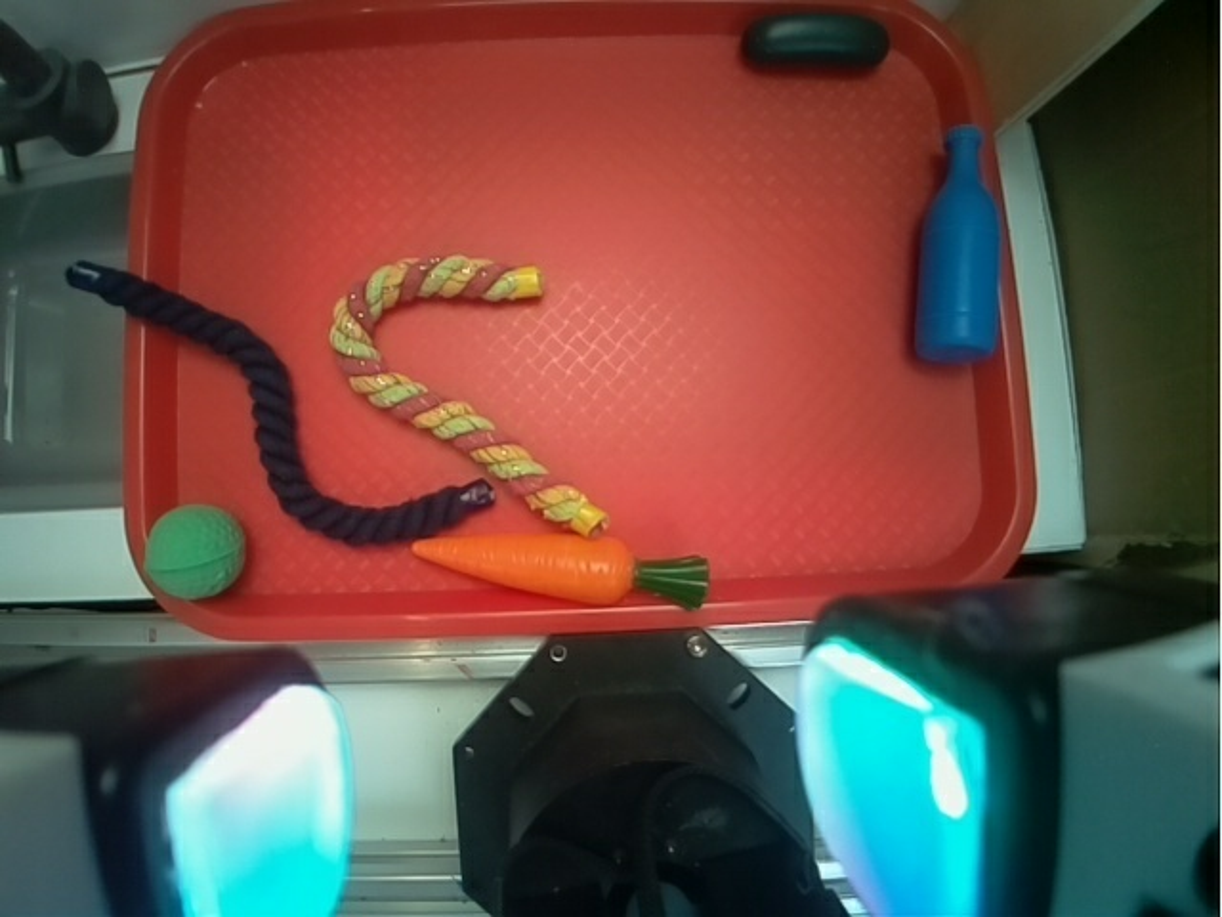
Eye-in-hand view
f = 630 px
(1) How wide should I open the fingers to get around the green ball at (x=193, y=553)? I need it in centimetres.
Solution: Approximately 4.2cm.
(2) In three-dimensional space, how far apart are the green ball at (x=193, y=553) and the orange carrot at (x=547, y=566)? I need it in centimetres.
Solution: Approximately 15.4cm.
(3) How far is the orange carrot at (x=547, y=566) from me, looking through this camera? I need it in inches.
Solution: Approximately 10.8in.
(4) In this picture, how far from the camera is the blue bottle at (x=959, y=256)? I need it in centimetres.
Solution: Approximately 28.1cm.
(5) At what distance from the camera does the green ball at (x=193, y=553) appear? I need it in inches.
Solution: Approximately 10.5in.
